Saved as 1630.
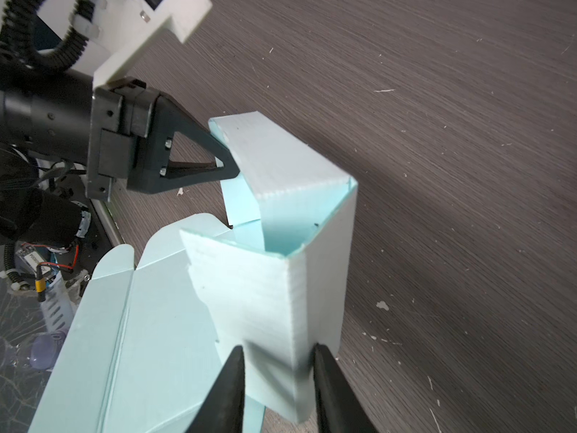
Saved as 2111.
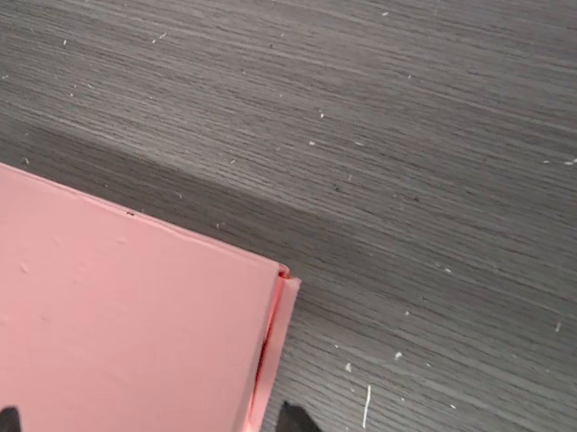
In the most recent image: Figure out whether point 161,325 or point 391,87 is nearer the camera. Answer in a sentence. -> Of point 391,87 and point 161,325, the camera is closer to point 161,325.
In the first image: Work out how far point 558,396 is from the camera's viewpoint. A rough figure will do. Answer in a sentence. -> By my estimate, point 558,396 is 19 centimeters from the camera.
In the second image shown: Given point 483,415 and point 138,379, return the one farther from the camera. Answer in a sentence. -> In terms of distance to the camera, between point 483,415 and point 138,379 the larger belongs to point 483,415.
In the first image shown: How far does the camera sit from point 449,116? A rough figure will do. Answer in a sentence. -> From the lens, point 449,116 is about 28 centimeters away.
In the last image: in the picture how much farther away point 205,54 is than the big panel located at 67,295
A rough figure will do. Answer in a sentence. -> Point 205,54 is farther from the camera than the big panel located at 67,295 by 9 centimeters.
